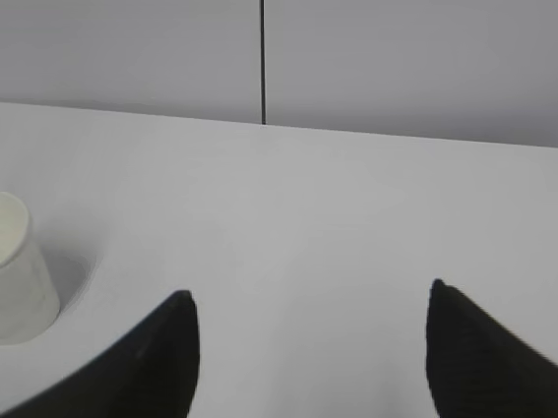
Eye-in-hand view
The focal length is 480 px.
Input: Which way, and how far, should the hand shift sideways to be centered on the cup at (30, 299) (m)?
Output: 0.182 metres to the left.
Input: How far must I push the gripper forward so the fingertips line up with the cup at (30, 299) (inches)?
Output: 6.8 inches.
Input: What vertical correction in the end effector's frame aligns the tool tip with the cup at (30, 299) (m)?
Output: 0.107 metres down.
